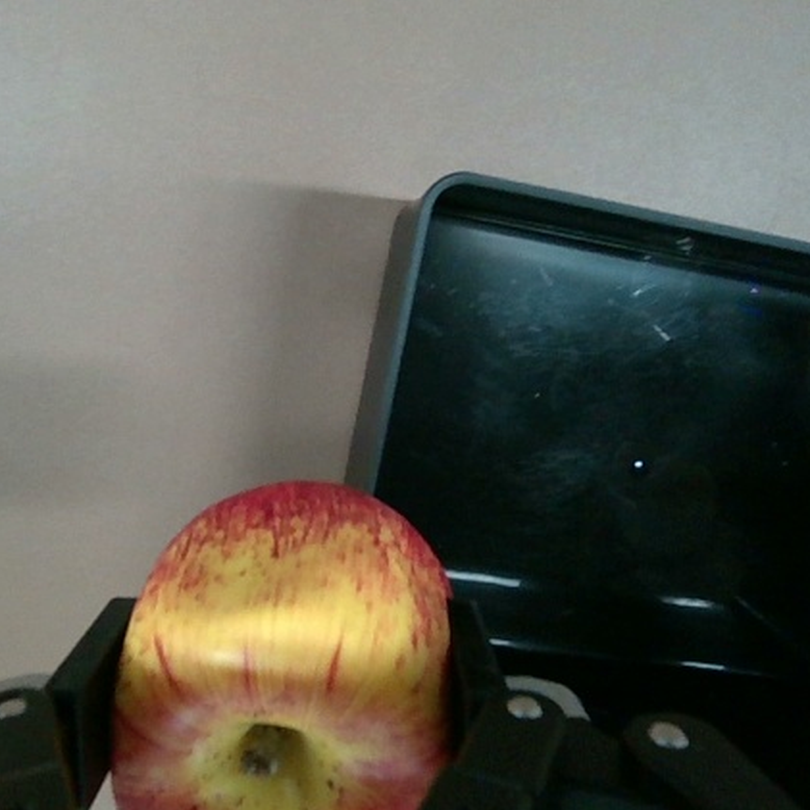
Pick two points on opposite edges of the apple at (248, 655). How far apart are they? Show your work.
Physical span ≈ 5.6 cm
Edge pixels: (122, 655), (447, 655)
Span in the image = 447 - 122 = 325 px
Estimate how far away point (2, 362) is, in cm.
35.1
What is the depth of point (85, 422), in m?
0.361
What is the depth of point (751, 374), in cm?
37.9
